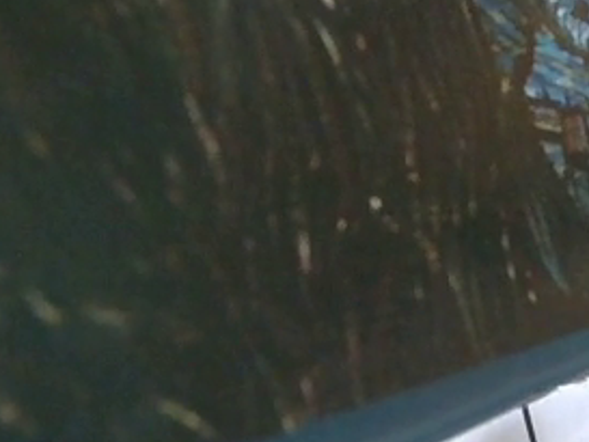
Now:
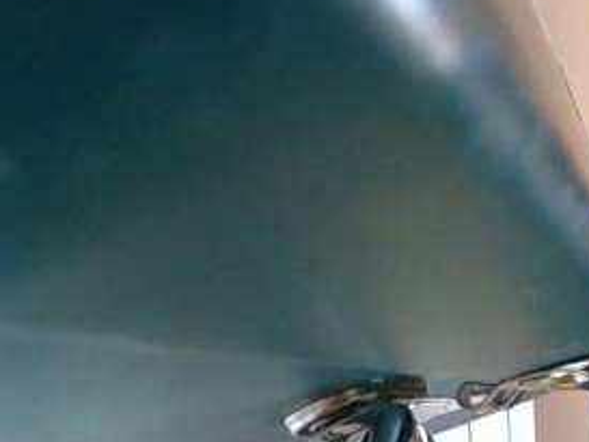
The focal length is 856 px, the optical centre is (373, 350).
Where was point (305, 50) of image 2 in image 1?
moved
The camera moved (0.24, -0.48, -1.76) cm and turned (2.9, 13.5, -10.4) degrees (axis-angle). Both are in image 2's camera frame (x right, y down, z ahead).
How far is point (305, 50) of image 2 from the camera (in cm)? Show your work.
Same point in image 1: it moved, so can't triangulate
Depth by eye ≈ 4.0 cm
